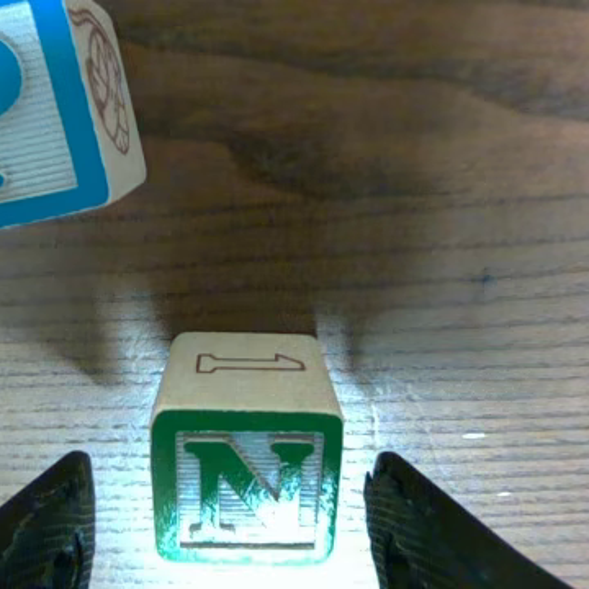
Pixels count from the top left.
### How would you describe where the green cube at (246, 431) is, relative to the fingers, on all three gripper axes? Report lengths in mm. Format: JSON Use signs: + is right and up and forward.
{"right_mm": 4, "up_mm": 18, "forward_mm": -7}

